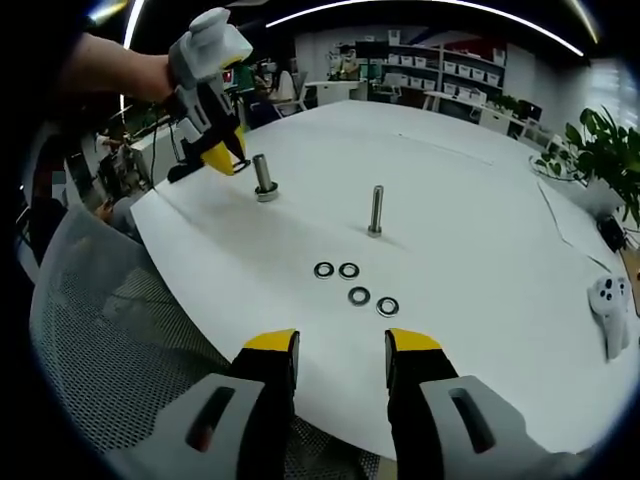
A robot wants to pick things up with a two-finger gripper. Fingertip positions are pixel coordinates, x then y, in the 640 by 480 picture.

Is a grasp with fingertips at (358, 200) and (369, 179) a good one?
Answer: No

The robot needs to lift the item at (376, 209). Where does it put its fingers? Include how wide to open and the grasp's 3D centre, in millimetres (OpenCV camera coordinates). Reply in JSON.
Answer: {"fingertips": [[354, 206], [398, 217]], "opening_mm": 49, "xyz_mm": [45, -28, 218]}

